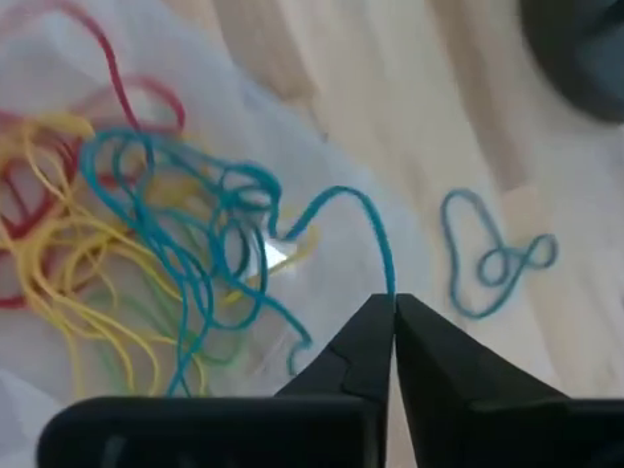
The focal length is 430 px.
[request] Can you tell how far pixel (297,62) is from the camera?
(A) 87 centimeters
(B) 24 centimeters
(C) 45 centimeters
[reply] B
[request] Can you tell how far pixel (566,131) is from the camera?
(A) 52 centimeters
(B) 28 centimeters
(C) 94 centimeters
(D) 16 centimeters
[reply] B
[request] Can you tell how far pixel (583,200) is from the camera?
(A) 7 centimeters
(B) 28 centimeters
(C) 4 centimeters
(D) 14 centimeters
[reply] B
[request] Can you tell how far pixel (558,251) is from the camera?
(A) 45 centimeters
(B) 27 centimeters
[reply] B
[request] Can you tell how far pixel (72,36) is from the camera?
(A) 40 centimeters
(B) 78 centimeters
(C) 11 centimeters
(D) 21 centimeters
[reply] D
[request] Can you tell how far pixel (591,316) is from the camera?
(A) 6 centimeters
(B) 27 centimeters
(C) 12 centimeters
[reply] B
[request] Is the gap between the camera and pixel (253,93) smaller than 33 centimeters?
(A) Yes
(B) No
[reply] A
